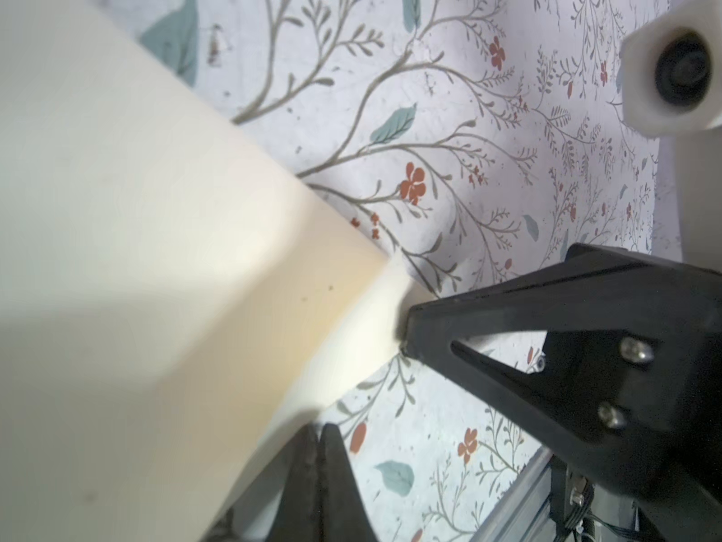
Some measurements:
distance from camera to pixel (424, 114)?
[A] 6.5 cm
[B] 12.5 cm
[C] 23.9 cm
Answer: B
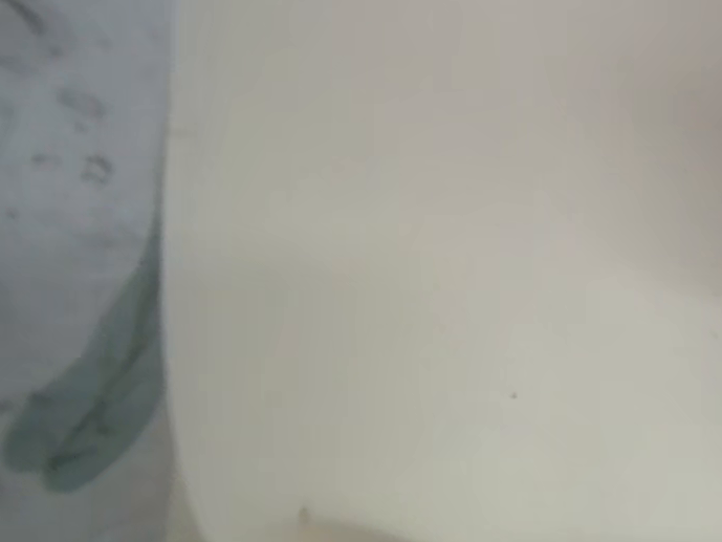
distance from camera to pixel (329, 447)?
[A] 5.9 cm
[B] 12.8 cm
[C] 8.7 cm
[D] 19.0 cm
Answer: C
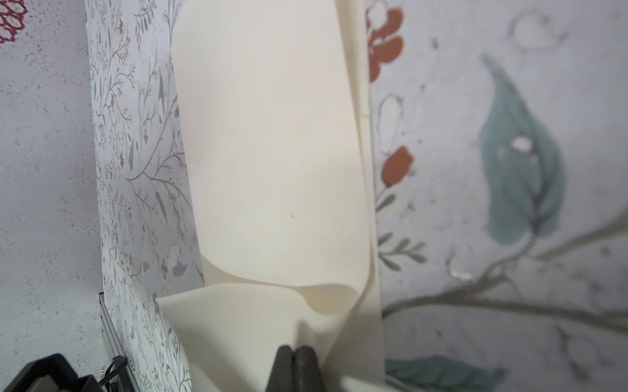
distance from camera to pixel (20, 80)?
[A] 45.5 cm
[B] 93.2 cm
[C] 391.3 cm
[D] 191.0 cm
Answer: A
